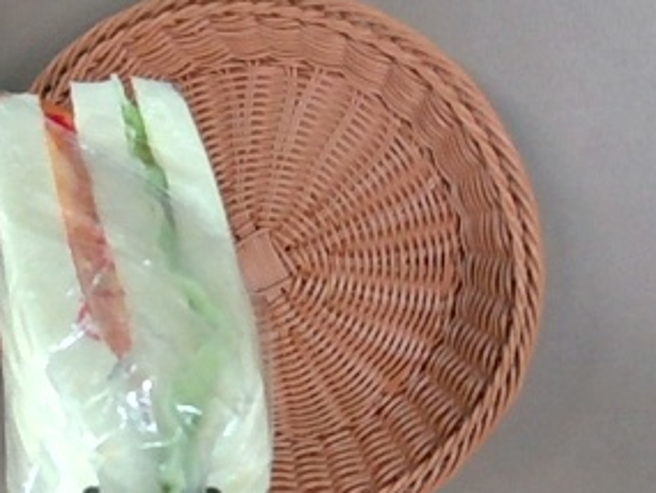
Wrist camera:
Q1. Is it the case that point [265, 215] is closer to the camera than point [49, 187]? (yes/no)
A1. no

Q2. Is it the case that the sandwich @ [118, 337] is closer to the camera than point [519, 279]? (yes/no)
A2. yes

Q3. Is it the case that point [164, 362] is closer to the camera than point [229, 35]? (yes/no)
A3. yes

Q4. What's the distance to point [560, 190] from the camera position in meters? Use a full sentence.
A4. The camera sees point [560, 190] at a depth of 0.489 meters.

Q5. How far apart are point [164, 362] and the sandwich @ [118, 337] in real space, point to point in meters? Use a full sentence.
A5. The sandwich @ [118, 337] lies at a distance from point [164, 362] of about 0.009 meters.

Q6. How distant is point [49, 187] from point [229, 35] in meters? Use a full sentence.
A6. Point [229, 35] and point [49, 187] sit about 0.293 meters from each other.

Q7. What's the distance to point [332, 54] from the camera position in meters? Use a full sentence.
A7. Point [332, 54] appears at a camera distance of 0.454 meters.

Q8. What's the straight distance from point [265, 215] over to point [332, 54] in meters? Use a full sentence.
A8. Between point [265, 215] and point [332, 54], the distance is 0.094 meters.

